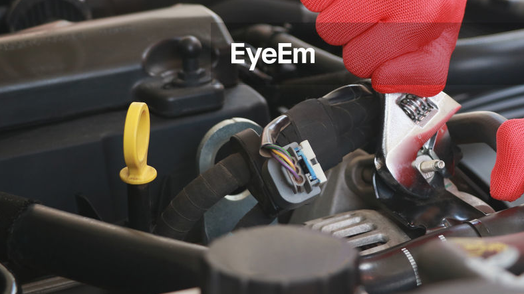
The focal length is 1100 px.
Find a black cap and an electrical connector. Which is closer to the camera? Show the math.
Black cap: at (280, 275), depth ~ 44.6 cm
Electrical connector: at (293, 174), depth ~ 62.9 cm
Depths: 44.6 < 62.9
Closer: black cap
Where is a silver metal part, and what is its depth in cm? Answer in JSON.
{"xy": [399, 106], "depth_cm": 66.5}
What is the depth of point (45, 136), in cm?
69.3
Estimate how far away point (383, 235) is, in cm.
64.3
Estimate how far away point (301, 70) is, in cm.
81.9
